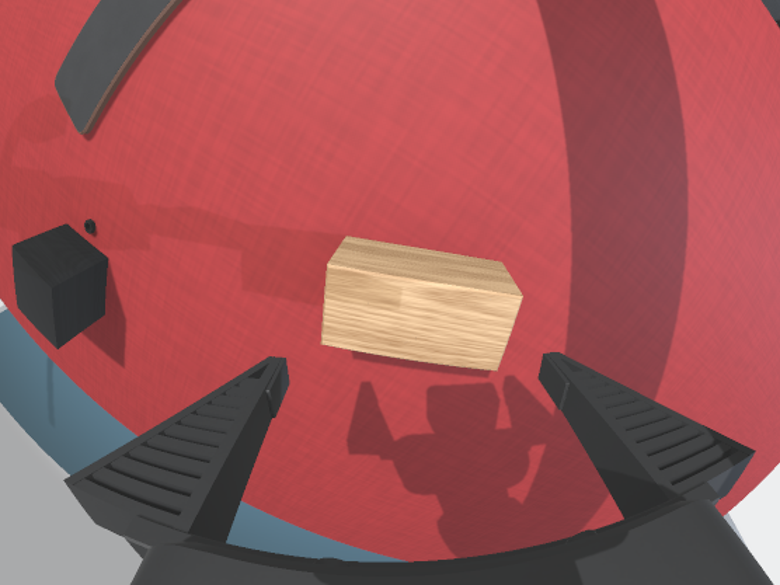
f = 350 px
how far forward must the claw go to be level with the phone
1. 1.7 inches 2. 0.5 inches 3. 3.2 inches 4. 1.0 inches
3. 3.2 inches
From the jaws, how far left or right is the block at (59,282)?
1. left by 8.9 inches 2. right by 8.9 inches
1. left by 8.9 inches
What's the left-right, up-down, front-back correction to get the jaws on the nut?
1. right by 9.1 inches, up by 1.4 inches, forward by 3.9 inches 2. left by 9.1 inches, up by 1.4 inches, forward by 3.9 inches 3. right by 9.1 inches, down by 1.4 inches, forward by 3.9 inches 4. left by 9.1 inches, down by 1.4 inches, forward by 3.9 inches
2. left by 9.1 inches, up by 1.4 inches, forward by 3.9 inches
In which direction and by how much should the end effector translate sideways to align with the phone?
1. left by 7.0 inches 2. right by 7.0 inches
1. left by 7.0 inches
